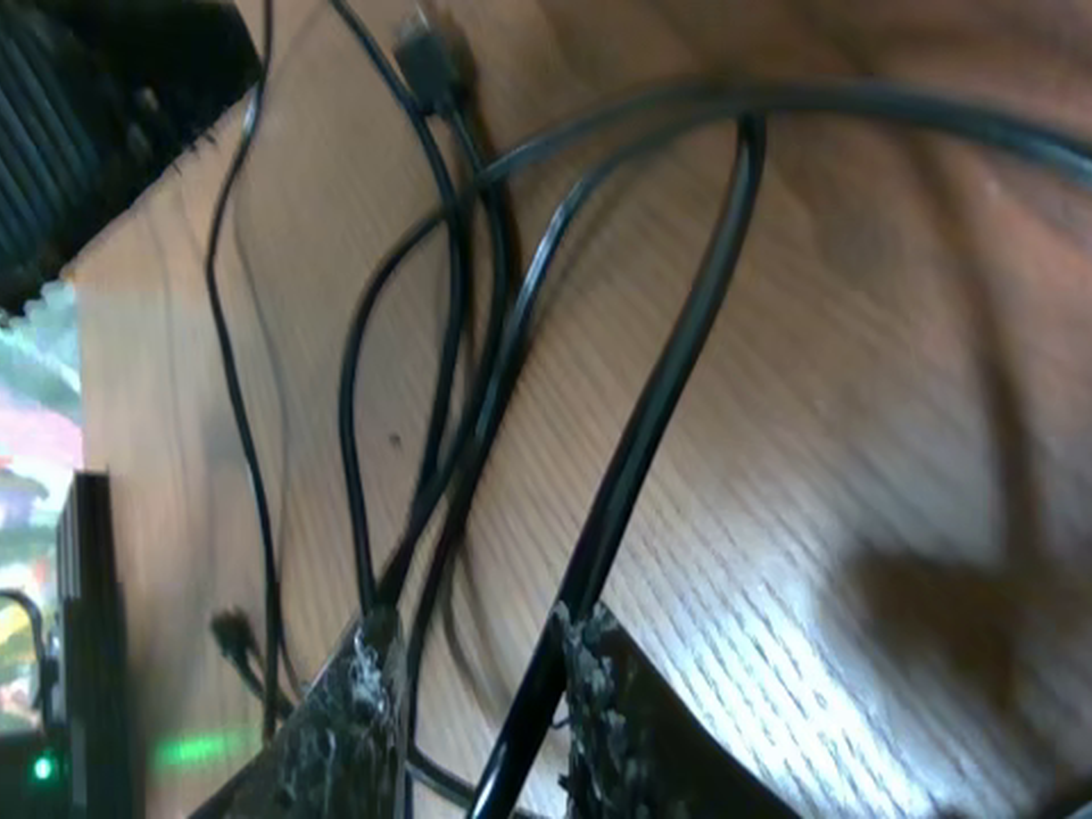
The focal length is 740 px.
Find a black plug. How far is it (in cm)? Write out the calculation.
Pixel: (431, 53)
Endpoints: (402, 77), (464, 47)
Span in pixels = sqrt((464 - 402)^2 + (77 - 47)^2) = 69 px
True span ≈ 2.0 cm
Distance = focal length * true span / span in pixels = 740 * 2.0 / 69 = 21.4 cm
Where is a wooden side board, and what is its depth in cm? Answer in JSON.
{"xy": [906, 583], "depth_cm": 10.1}
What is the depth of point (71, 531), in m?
0.486
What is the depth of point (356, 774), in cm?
6.8
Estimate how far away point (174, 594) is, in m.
0.358
